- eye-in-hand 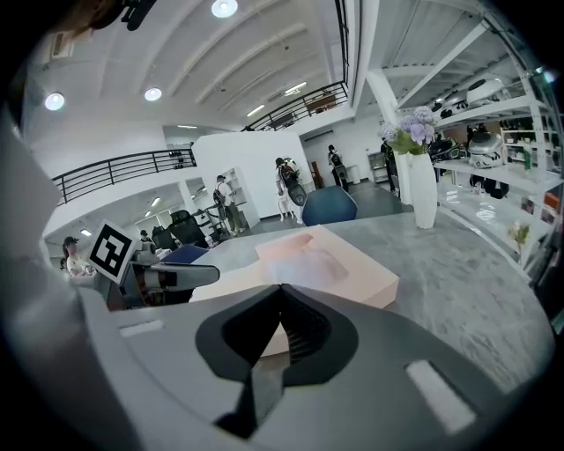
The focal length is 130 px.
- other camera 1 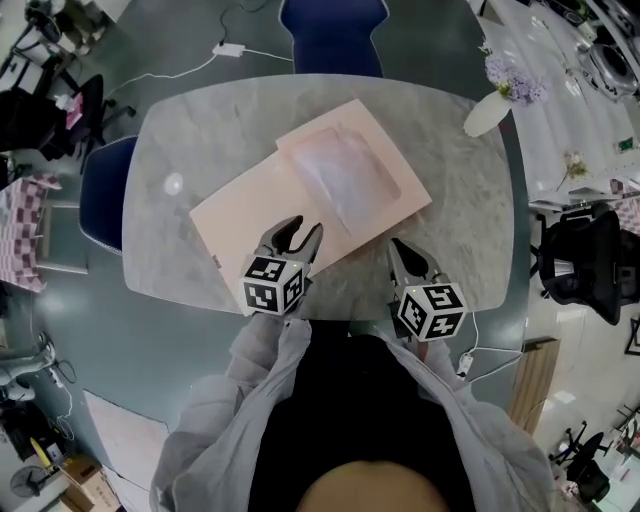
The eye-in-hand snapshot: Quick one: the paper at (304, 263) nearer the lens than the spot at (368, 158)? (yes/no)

Yes.

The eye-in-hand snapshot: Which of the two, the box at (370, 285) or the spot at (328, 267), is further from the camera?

spot at (328, 267)

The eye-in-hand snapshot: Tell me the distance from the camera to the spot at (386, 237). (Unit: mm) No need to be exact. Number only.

336

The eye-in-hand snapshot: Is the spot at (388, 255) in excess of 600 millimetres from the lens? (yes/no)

No.

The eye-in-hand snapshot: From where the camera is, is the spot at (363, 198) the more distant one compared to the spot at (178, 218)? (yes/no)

Yes.

